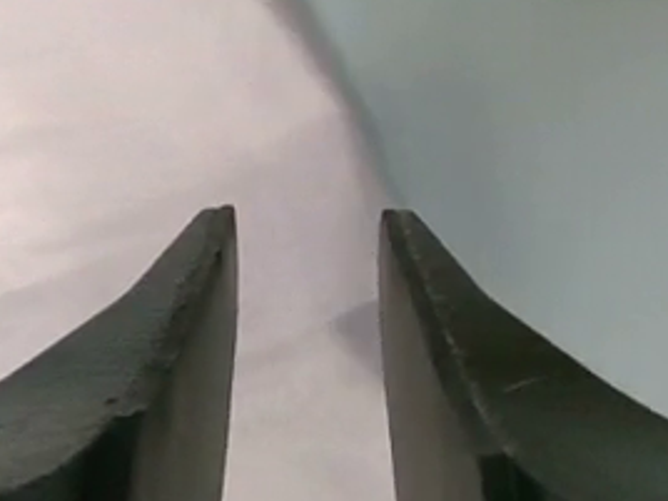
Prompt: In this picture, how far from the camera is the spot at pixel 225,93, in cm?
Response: It's about 24.3 cm away.

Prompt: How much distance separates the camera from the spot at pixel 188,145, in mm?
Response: The spot at pixel 188,145 sits about 249 mm away.

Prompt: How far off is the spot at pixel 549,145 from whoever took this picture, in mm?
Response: Roughly 218 mm from the viewpoint.

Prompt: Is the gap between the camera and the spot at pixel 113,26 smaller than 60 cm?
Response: yep

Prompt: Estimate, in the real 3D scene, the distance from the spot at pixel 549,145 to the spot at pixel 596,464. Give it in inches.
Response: I'd say 6.2 in.

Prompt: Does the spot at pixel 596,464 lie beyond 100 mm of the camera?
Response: nope

